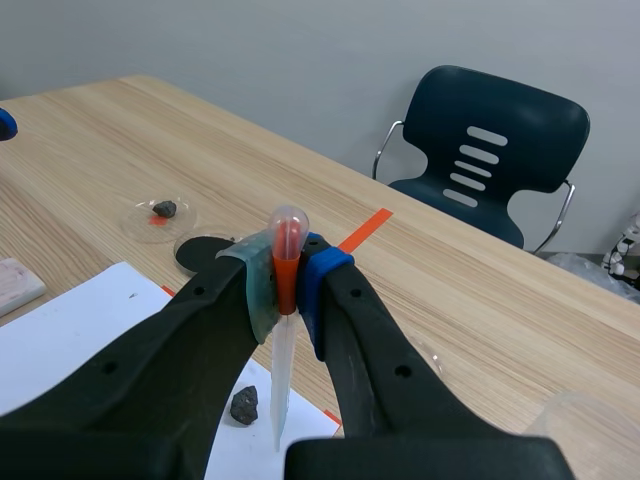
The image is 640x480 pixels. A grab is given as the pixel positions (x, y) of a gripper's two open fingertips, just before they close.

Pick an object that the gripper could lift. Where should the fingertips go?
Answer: [[217, 409], [269, 405]]

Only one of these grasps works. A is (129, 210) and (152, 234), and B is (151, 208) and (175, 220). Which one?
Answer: B

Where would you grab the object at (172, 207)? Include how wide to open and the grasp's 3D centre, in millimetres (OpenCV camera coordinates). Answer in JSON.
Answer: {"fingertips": [[155, 202], [176, 225]], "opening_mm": 59, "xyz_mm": [-210, -32, 511]}

